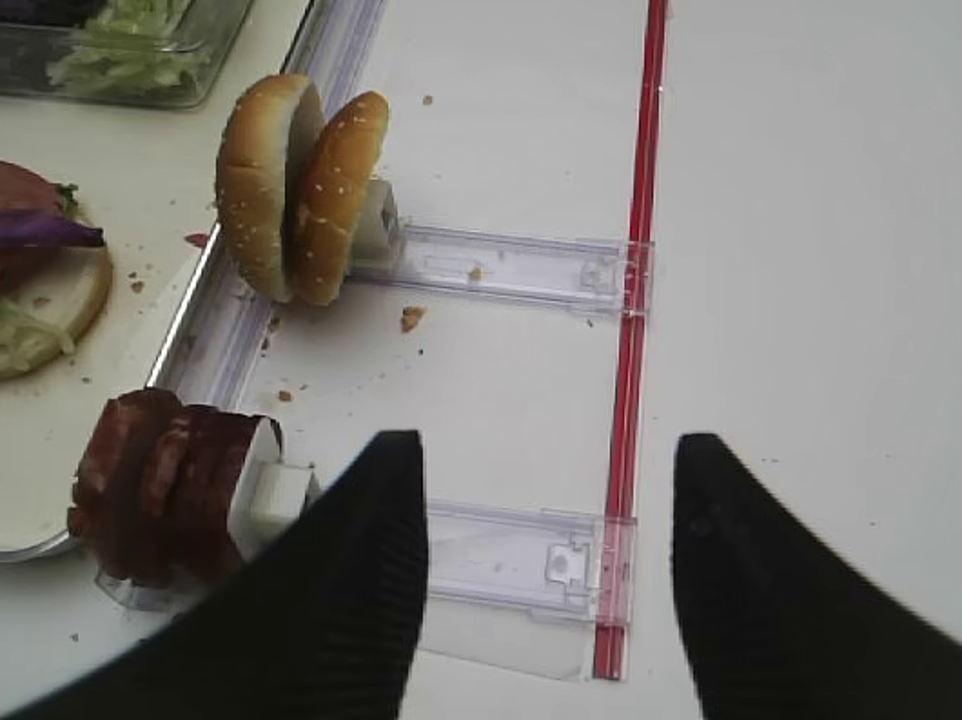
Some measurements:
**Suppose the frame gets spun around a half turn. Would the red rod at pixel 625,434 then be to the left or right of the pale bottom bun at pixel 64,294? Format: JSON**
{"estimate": "left"}

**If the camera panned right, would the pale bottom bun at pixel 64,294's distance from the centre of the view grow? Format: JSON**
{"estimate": "yes"}

